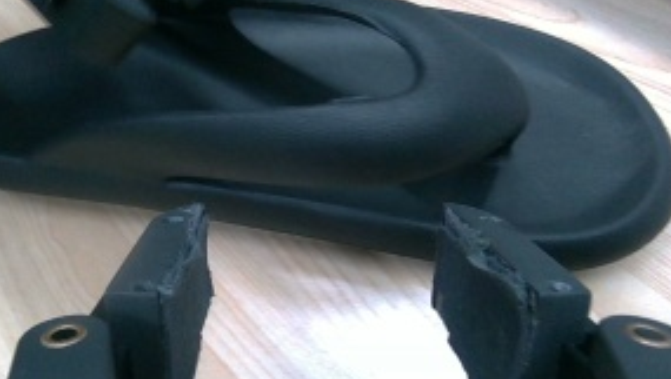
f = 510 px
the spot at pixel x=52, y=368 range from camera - 2.2 inches.
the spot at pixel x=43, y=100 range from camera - 7.7 inches.
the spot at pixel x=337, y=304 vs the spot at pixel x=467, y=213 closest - The spot at pixel x=467, y=213.
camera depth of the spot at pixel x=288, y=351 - 6.4 inches.
